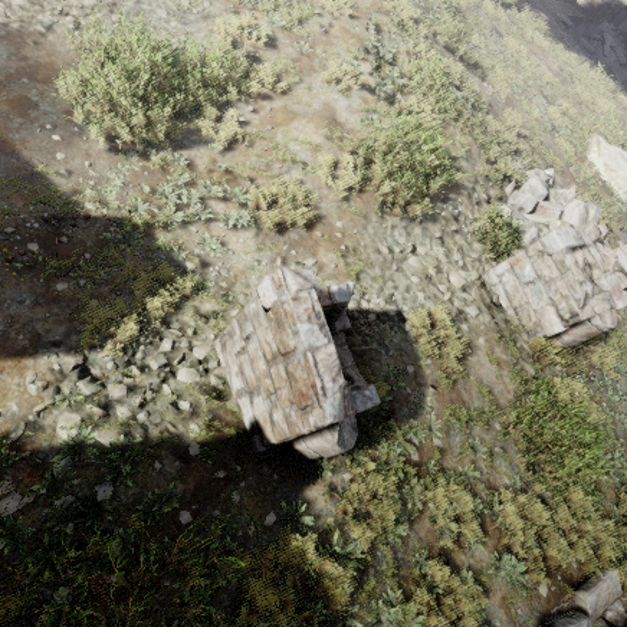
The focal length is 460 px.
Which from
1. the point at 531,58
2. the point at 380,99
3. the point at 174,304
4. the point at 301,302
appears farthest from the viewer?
the point at 531,58

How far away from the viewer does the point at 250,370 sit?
15.2 ft

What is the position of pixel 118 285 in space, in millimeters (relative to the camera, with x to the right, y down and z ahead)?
(-2224, -356, 5465)

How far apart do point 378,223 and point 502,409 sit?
10.6 ft

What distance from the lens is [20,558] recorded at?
3.88 m

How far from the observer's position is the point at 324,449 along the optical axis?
4.52 m

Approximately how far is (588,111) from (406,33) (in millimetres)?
8789

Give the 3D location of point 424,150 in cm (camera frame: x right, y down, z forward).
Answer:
(179, -263, 704)

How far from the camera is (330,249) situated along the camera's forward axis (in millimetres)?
6616

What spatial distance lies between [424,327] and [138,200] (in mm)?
4231

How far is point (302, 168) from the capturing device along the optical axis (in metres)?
6.93

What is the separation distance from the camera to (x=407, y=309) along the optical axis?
6.56 metres

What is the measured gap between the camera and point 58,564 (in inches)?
153

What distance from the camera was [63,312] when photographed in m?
5.10

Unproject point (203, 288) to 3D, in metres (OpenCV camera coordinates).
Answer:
(-1.34, -0.34, 5.77)

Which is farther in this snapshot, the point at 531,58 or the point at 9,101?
the point at 531,58

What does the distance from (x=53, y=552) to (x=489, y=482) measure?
14.8ft

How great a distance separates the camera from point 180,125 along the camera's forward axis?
6572mm

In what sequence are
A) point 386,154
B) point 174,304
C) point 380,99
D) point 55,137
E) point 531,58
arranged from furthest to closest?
point 531,58, point 380,99, point 386,154, point 55,137, point 174,304

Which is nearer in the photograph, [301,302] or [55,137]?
[301,302]

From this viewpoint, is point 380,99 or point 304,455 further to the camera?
point 380,99

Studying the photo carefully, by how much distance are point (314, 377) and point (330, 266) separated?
3120 millimetres

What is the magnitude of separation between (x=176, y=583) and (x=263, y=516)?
88 centimetres
